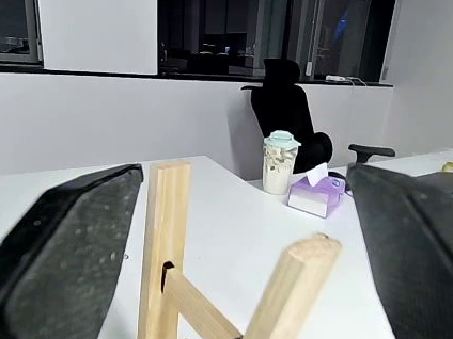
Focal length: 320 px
What's the physical length of the purple tissue pack near (x=318, y=199)?
A) 0.06 m
B) 0.11 m
C) 0.42 m
D) 0.22 m
Answer: B
For a two-finger grasp, how wide is the purple tissue pack near (x=318, y=199)?
A) 0.08 m
B) 0.05 m
Answer: A
